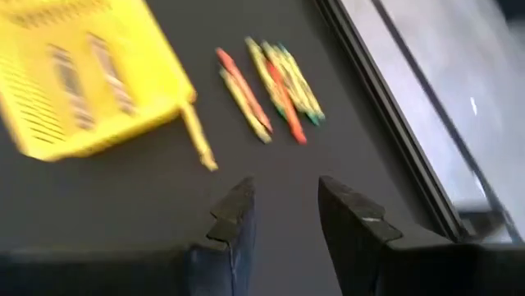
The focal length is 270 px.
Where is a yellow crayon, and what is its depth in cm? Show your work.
Pixel: (257, 127)
Edge pixels: (221, 69), (267, 142)
Size in the image = √((267 - 221)² + (142 - 69)²) = 86 px
Real size ≈ 9.2 cm
Distance from the camera = focal length × real size / size in the image = 270 × 9.2 / 86 = 28.9 cm
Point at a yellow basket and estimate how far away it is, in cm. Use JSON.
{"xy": [95, 85], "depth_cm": 24.1}
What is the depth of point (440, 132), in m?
1.494
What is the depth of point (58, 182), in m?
0.216
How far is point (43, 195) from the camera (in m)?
0.210
